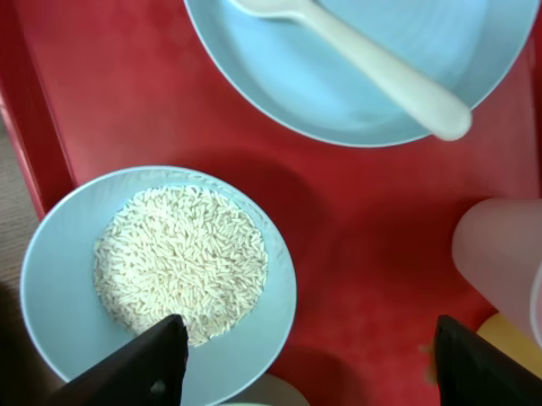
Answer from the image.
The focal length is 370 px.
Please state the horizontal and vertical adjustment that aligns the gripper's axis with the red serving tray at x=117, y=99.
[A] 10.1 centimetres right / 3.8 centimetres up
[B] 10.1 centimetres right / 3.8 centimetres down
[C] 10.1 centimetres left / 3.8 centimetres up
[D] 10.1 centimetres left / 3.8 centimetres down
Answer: [C] 10.1 centimetres left / 3.8 centimetres up
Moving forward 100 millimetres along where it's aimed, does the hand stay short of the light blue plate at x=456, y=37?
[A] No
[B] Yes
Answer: [B] Yes
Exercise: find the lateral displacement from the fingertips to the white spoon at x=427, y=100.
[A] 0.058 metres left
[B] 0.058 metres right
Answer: [B] 0.058 metres right
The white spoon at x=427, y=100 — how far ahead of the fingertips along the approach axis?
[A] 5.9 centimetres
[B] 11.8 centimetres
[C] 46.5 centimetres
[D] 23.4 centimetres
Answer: [B] 11.8 centimetres
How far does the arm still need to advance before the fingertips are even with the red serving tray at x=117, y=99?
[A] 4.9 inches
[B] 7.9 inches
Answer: [A] 4.9 inches
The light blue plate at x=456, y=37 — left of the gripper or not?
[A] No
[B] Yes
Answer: [A] No
